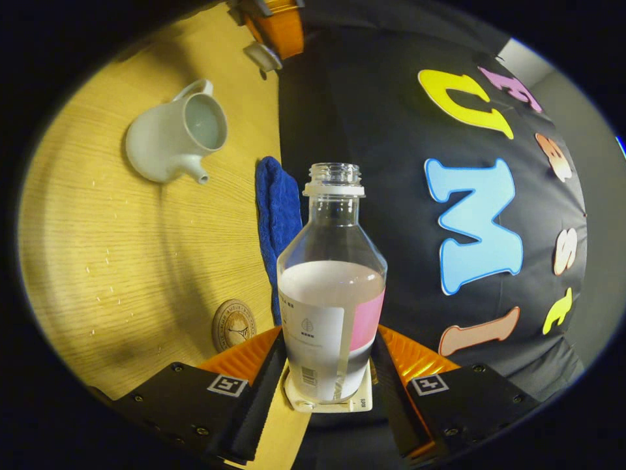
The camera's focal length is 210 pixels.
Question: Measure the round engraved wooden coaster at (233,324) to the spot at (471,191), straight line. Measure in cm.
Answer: 57 cm

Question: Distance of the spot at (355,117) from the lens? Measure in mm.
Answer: 432 mm

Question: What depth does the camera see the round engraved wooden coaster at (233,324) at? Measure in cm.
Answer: 21 cm

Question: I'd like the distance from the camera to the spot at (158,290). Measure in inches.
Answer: 6 in

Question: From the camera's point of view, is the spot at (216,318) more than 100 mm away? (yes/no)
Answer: yes

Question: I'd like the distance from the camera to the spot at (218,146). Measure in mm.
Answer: 146 mm

